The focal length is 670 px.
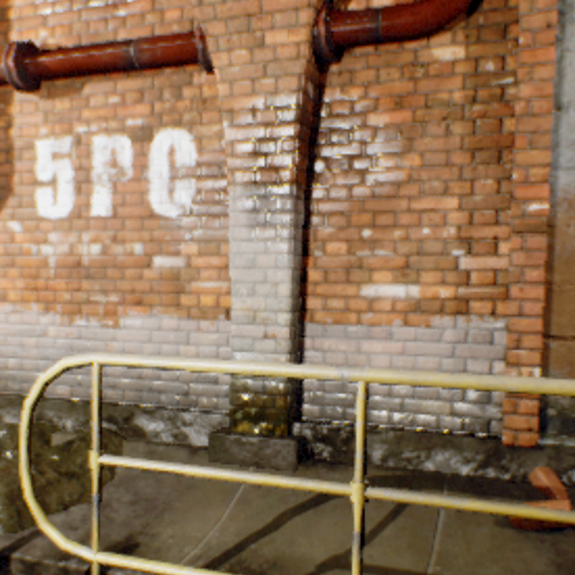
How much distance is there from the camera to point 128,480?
4374mm

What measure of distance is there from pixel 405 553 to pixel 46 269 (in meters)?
3.44

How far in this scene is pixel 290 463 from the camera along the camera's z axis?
4228 mm

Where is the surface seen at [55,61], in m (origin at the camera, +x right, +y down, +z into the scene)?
(-1.70, -1.63, 5.01)

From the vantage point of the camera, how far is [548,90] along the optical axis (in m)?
3.89

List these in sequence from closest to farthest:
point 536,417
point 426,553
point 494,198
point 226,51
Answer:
point 426,553
point 536,417
point 494,198
point 226,51

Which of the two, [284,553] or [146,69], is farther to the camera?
[146,69]

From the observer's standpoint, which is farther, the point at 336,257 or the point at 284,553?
the point at 336,257

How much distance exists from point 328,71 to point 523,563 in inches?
126

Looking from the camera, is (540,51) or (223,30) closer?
(540,51)

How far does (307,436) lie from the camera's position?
4.39 metres

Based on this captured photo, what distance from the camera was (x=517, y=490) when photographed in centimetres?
381

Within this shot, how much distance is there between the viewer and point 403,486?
3.97 meters

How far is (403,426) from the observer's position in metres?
4.28

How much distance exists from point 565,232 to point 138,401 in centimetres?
314

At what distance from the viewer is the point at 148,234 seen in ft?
16.2

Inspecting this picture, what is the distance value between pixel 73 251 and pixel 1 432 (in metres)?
1.45

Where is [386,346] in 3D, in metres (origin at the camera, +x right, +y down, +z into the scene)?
(0.64, 0.40, 4.33)

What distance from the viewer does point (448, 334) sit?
4202mm

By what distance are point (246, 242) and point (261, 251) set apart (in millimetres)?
118

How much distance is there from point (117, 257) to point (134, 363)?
9.16ft

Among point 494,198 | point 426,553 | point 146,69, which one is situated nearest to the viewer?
point 426,553

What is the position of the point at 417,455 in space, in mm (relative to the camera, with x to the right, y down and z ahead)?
(822, 1072, 4148)
